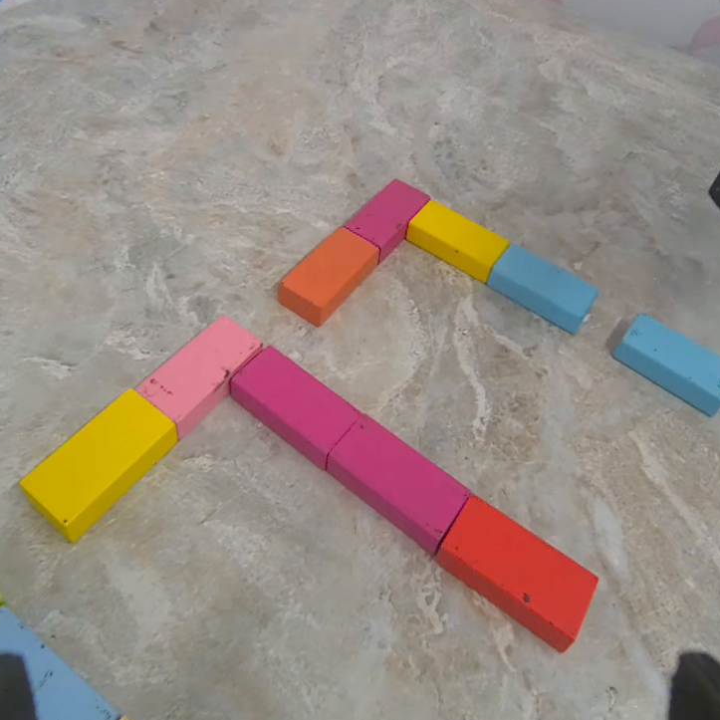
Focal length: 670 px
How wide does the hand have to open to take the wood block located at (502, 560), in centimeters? Approximately 3.2 centimeters
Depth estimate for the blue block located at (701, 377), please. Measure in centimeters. Approximately 35.2 centimeters
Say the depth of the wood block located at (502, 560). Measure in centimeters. Approximately 27.6 centimeters
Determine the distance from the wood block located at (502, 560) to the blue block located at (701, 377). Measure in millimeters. Approximately 156 millimeters
